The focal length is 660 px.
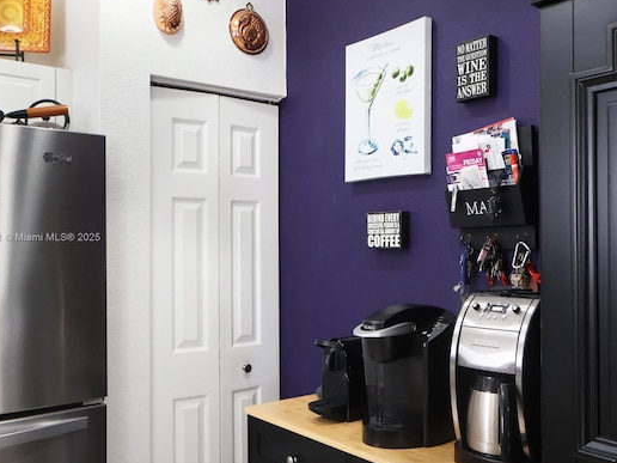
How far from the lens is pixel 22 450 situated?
85.9 inches

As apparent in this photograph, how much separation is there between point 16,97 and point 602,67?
2138 millimetres

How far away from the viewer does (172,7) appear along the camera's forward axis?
2719 millimetres

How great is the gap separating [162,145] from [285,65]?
72 cm

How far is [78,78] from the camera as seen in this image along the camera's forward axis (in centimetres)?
269

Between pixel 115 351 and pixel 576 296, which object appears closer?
pixel 576 296

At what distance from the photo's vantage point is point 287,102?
3070mm

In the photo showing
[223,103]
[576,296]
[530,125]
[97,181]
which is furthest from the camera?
[223,103]

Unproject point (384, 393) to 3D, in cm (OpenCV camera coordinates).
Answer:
(23, 48, 195)

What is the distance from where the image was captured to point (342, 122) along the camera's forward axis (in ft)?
8.94

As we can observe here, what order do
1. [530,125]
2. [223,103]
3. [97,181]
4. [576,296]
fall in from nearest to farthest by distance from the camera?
[576,296]
[530,125]
[97,181]
[223,103]

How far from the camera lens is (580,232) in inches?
51.3

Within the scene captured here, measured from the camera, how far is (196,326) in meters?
2.84

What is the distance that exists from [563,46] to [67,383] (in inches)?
74.3

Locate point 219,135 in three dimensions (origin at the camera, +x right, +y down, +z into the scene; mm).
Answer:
(-393, -423, 2921)

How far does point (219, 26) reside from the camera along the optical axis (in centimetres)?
289

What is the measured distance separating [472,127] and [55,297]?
1.52 m

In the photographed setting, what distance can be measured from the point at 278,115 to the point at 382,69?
29.7 inches

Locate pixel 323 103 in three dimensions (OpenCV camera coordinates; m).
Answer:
(0.06, -0.55, 2.83)

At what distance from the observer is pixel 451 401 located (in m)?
1.79

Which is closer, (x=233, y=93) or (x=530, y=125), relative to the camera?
(x=530, y=125)

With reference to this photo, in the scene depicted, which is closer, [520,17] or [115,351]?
[520,17]

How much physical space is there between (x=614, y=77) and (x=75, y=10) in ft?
7.24
